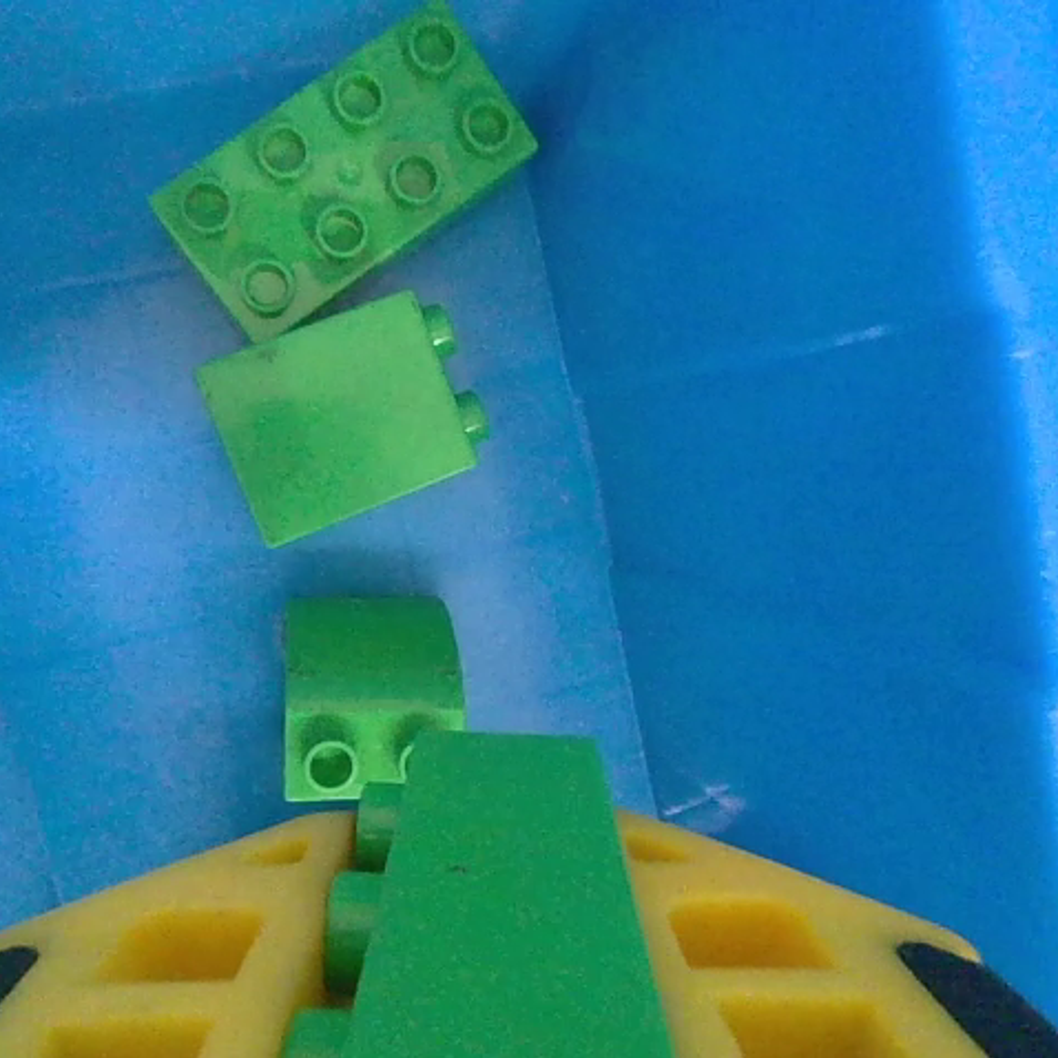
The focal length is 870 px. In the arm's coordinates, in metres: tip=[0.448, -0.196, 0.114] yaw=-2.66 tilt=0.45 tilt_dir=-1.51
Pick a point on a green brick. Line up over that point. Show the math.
Green brick: pixel (494, 910)
Spot straight below the gripper: (393, 722)
Offset right in the picture ≈ -0.003 m
Offset up in the picture ≈ 0.009 m, ignoring height (the point only appears below the landing spot because of the viewpoint)
Picture right, in the arm's axes = (cos(yaw), sin(yaw)) = (cos(-2.66), sin(-2.66)) = (-0.886, -0.463)
Picture up, in the arm's axes = (-sin(yaw), cos(yaw)) = (0.463, -0.886)
Move = offset right × picture right + offset up × picture up = -0.003 × (-0.886, -0.463) + 0.009 × (0.463, -0.886) = (0.007, -0.007) m
Target = tip + move = (0.448, -0.196) + (0.007, -0.007) = (0.455, -0.203) m
Distance to move = √(0.007² + (-0.007)²) = 0.010 m
Lined up already (within 0.02 m)? 0.010 < 0.02, so yes
